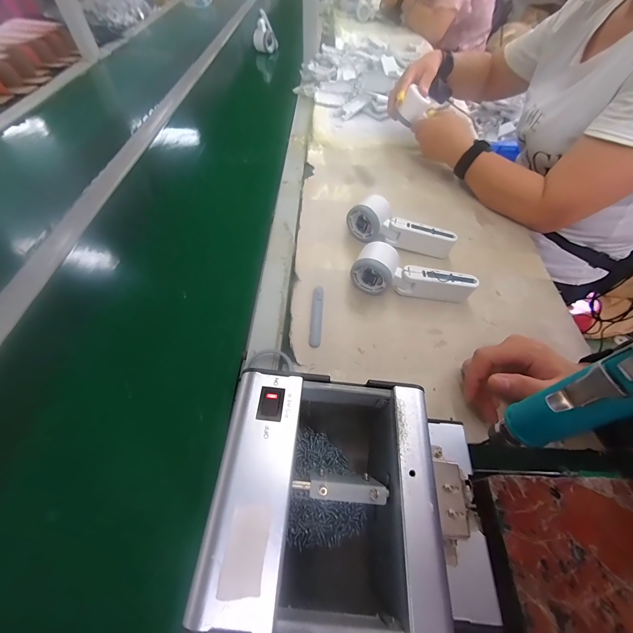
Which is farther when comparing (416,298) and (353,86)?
(353,86)

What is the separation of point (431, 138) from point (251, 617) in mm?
686

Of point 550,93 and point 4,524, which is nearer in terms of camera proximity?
point 4,524

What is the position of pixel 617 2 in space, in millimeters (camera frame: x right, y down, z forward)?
(459, -479, 456)

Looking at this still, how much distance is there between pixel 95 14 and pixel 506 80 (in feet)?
4.818

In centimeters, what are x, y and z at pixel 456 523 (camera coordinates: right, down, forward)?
(9.1, 13.4, 19.4)

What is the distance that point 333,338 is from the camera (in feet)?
1.266

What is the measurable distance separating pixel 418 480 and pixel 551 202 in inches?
20.21

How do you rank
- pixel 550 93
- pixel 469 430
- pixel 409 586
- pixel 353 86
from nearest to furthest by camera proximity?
pixel 409 586, pixel 469 430, pixel 550 93, pixel 353 86

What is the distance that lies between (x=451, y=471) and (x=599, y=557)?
153 mm

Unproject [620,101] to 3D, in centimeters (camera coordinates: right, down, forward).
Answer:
(41.2, -29.1, 40.6)

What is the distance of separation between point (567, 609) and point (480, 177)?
1.823 ft

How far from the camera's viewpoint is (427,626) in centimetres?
13.5

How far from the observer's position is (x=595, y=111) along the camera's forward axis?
447mm

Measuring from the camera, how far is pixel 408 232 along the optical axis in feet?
1.479

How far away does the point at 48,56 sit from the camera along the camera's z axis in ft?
2.794

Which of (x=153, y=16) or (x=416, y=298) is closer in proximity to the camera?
(x=416, y=298)

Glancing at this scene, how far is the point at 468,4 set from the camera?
1.098 metres

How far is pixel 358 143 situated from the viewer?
65.5 cm

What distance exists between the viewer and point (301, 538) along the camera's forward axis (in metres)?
0.225

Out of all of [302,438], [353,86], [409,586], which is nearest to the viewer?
[409,586]

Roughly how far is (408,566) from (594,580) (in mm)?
203

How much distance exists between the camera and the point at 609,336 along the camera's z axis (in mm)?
1240
